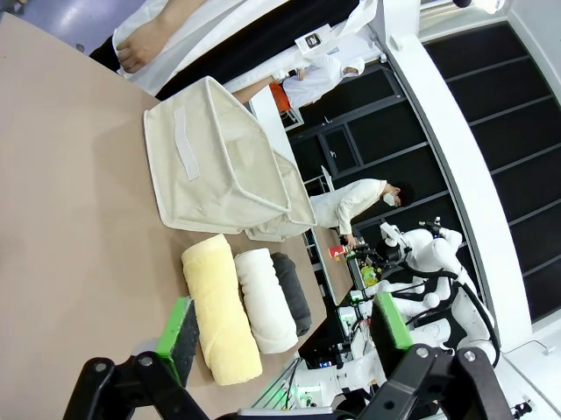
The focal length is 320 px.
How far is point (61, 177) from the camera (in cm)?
30.5
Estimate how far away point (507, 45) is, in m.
3.655
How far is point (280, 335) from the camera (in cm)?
57.3
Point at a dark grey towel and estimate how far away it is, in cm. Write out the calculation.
Location: (285, 267)
Endpoints: (280, 253), (305, 332)
Span in pixels = sqrt((305 - 280)**2 + (332 - 253)**2) = 83 px
True span ~ 20.4 cm
Distance from the camera = focal length * true span / span in pixels = 320 * 20.4 / 83 = 78.7 cm
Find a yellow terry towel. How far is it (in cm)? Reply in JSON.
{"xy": [230, 352], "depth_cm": 41.5}
